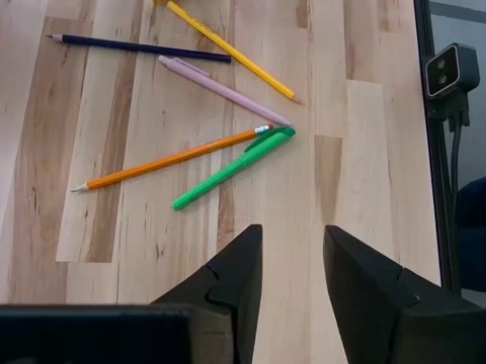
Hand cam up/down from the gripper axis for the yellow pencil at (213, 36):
up
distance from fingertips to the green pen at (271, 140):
9 inches
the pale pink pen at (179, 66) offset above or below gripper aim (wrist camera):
2 inches up
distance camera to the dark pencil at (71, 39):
12 inches
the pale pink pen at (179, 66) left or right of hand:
left
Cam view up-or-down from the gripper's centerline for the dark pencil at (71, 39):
up
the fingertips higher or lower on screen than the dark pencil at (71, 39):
lower
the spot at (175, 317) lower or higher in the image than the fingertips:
lower
